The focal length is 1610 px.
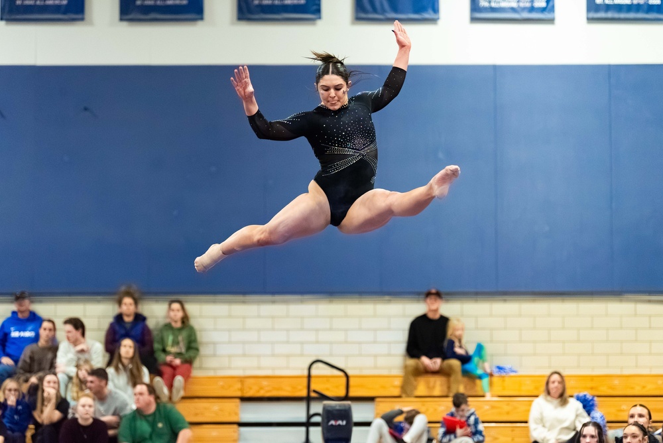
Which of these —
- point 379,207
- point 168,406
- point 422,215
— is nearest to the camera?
point 379,207

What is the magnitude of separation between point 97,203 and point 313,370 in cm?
332

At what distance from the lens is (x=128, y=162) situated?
19.7 metres

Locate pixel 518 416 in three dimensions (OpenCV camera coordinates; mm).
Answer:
(2085, 2174, 18011)

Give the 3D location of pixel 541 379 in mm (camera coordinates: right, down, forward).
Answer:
(2446, 1843, 18792)

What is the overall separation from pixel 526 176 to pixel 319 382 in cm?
363

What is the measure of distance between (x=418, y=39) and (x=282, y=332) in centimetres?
394

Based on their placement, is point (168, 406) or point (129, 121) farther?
point (129, 121)

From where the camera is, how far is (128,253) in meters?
19.5

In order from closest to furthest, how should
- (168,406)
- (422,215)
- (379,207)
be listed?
(379,207), (168,406), (422,215)

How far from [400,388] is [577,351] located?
2.39m

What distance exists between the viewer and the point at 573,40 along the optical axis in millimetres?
19949

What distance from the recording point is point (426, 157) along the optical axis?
64.5ft

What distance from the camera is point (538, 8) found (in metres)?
19.8

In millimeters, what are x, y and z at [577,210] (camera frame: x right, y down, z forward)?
(3012, -134, 19769)

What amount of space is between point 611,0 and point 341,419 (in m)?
7.66

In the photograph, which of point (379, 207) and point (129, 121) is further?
point (129, 121)

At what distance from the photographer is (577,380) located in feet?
61.6

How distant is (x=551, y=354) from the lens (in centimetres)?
1956

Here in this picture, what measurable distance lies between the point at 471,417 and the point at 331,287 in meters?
3.85

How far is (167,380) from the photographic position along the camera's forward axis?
18071 millimetres

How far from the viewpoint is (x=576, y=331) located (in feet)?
64.3

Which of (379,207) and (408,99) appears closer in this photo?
(379,207)
